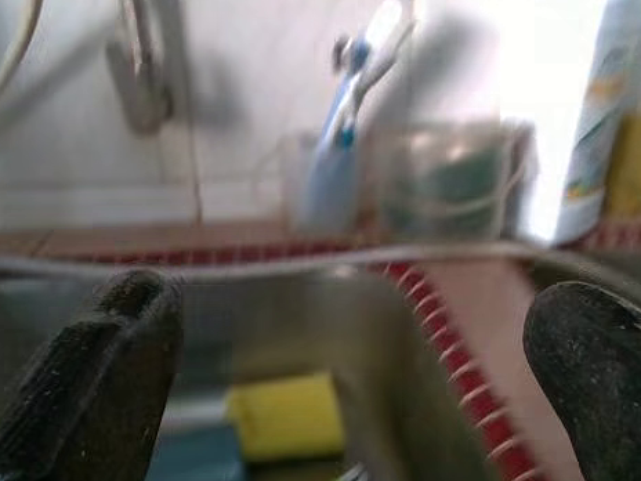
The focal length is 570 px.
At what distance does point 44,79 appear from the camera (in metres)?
0.449

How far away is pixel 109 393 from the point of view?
68 millimetres

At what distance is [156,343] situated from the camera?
0.085 metres

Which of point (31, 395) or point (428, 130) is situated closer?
point (31, 395)

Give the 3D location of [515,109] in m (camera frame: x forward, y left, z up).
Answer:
(0.441, -0.153, 0.102)

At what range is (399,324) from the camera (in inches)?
15.94

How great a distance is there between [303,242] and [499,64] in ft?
0.752

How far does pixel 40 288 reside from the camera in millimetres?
429

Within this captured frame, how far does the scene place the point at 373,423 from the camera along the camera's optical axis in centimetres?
44.9

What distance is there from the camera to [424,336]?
358 millimetres

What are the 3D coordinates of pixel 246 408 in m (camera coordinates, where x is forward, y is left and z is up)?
(0.457, 0.062, -0.140)

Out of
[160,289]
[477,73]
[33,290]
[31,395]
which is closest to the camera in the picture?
[31,395]

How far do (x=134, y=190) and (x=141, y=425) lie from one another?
0.443 m

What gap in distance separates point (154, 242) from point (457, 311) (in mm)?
258

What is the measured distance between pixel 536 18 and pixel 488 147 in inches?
4.05

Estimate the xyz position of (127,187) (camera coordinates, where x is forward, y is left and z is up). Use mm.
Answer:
(493, 171, 47)

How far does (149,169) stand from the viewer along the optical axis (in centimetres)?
49.0

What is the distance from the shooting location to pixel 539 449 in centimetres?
25.4

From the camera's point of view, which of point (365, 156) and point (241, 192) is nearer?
point (365, 156)

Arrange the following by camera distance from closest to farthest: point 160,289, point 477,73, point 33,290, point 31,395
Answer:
1. point 31,395
2. point 160,289
3. point 33,290
4. point 477,73

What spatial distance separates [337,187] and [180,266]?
139 millimetres

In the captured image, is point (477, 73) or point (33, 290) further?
point (477, 73)

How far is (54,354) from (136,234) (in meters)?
0.435
